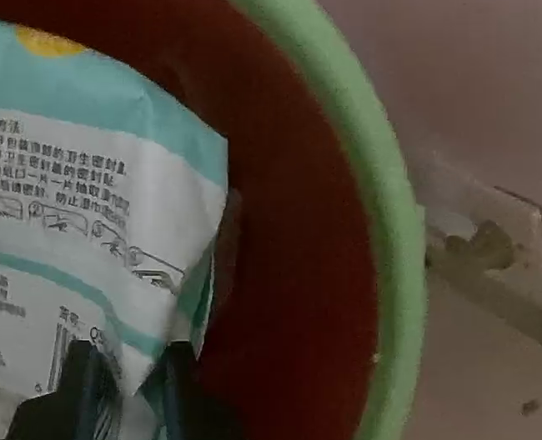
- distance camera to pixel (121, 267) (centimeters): 10.7
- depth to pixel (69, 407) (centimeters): 8.6
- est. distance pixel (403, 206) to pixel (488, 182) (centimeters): 24.3
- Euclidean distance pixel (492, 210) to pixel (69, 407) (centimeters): 32.2
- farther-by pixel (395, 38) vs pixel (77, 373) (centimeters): 22.0
